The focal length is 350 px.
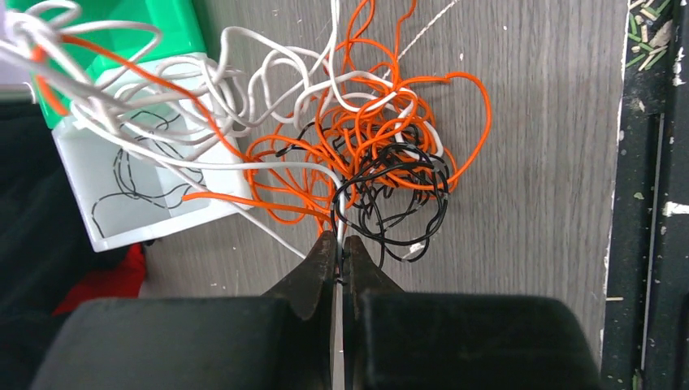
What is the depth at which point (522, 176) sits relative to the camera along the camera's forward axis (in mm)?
180

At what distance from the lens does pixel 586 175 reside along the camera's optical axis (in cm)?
16.4

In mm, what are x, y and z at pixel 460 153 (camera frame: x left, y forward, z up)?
(-65, 195, 24)

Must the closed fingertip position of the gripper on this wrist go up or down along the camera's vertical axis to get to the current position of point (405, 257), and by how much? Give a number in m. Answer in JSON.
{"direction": "down", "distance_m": 0.022}

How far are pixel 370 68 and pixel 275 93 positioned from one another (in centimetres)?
8.2

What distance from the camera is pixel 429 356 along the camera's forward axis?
31mm

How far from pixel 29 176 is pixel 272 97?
33.6 cm

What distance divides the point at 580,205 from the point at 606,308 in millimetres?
55

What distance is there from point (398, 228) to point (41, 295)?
32.8 cm

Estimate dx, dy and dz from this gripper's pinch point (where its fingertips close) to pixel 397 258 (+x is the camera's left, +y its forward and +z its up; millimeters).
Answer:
(-38, 83, -23)

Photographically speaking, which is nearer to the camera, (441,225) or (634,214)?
(634,214)

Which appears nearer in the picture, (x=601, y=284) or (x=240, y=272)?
(x=601, y=284)

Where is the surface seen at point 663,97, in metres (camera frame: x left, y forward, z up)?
(-0.132, 0.144, 0.041)

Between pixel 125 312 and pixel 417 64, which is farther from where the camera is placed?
pixel 417 64

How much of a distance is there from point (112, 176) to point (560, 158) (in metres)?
0.38

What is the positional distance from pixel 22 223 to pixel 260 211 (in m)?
0.26

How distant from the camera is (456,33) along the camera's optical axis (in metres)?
0.18

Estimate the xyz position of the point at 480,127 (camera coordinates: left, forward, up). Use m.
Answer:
(-0.072, 0.185, 0.037)

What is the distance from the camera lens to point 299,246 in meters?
0.29

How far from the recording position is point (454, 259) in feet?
0.70

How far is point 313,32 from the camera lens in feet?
0.75

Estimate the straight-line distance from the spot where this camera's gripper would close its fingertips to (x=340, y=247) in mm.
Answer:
25

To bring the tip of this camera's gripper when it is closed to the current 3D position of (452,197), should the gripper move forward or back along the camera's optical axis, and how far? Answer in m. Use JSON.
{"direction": "forward", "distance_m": 0.054}

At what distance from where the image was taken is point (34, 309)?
0.994 feet

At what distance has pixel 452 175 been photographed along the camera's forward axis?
0.653 ft

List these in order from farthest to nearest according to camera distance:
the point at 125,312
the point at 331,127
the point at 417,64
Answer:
the point at 331,127 > the point at 417,64 > the point at 125,312

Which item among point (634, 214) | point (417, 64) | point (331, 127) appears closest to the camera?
point (634, 214)
